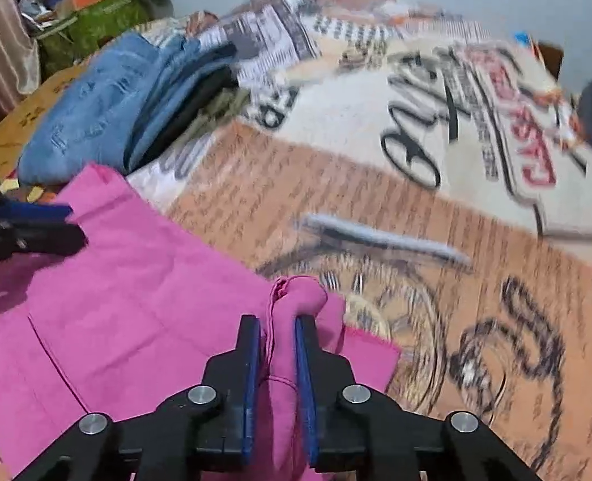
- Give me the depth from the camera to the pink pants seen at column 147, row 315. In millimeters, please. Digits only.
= 153
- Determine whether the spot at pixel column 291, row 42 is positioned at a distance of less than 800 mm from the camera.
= yes
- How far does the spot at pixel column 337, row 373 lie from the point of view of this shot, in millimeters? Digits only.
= 89
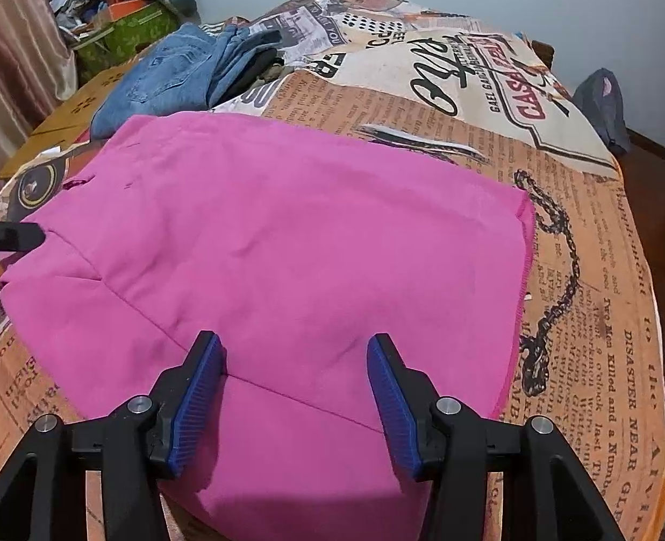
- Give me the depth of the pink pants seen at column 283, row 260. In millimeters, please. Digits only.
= 149
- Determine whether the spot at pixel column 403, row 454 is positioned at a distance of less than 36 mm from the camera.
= no
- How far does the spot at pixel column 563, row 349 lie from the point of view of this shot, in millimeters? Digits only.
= 159
